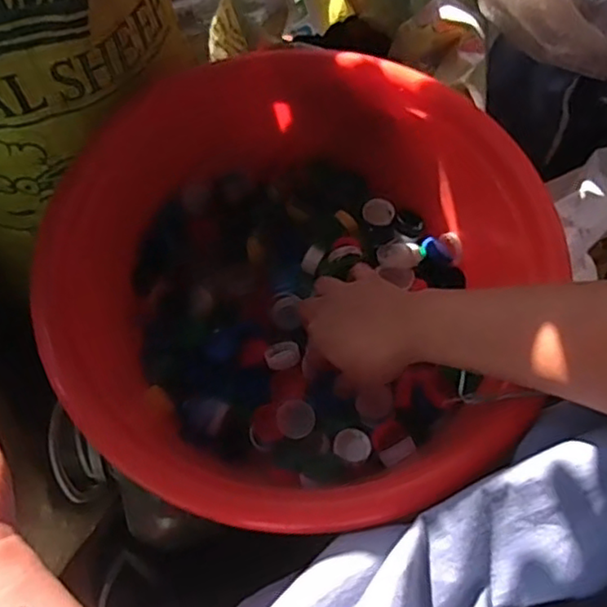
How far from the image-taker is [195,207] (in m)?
0.601

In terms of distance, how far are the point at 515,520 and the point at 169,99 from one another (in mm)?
435

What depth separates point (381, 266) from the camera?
573 mm

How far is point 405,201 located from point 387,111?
0.091m

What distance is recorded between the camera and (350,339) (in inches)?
17.38

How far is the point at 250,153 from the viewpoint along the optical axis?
1.995 ft

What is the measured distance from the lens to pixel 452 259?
59.6cm

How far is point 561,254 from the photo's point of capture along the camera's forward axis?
480 mm

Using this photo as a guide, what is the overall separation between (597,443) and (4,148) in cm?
49.6

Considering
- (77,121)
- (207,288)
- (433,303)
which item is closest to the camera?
(433,303)

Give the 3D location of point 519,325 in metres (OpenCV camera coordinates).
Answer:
(0.127, 0.013, 0.375)

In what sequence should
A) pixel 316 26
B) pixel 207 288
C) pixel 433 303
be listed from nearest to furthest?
pixel 433 303, pixel 207 288, pixel 316 26

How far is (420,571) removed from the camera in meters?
0.380

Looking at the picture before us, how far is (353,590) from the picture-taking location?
0.368 m

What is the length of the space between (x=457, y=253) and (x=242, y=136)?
0.230m

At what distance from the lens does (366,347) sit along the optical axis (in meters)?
0.436

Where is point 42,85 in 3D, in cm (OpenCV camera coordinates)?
(-20.0, -16.7, 48.6)

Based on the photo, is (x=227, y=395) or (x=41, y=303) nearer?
(x=41, y=303)

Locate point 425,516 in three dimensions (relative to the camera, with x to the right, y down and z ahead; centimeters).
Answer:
(7.5, 13.0, 39.1)

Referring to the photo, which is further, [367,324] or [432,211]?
[432,211]

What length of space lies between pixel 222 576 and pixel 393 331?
1.101 ft

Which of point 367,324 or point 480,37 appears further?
point 480,37

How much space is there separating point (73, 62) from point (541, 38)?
42.1 centimetres
